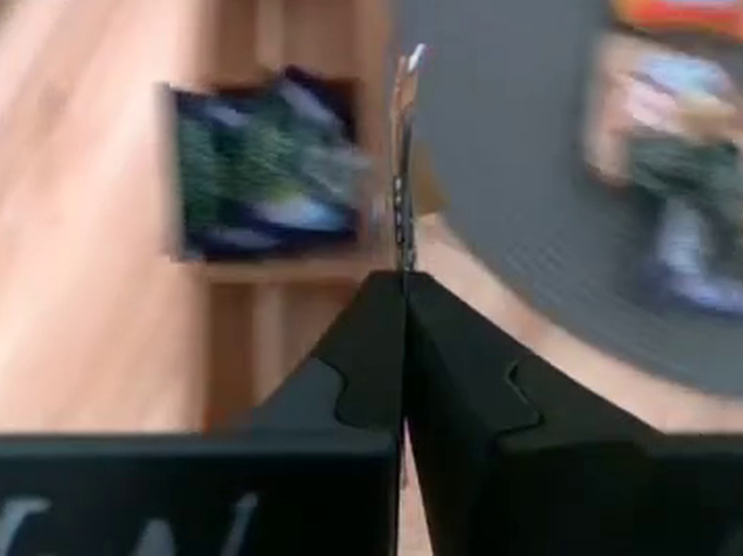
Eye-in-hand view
### Can the hand, opened 2 cm, get around the dark blue sachet seen at 263,166?
a: Yes
b: No
b

### depth of the dark blue sachet seen at 263,166
a: 26 cm
b: 43 cm
a

